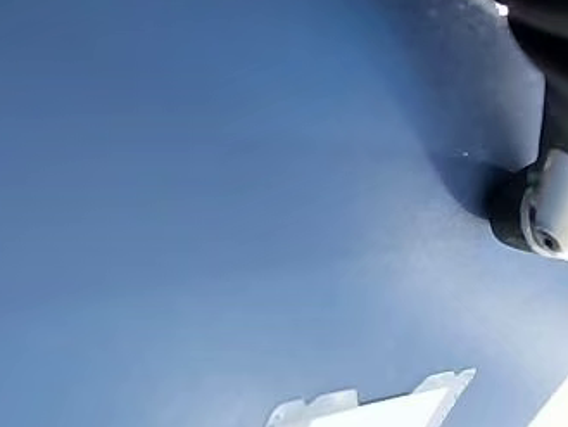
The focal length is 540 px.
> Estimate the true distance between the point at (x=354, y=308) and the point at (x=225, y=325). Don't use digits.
Three centimetres.
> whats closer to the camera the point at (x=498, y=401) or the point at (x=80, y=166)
The point at (x=80, y=166).
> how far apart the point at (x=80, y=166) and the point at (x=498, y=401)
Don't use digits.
Sixteen centimetres.
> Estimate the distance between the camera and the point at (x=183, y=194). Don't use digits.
Eight centimetres.
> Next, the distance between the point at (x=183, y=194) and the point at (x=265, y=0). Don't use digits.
Three centimetres.
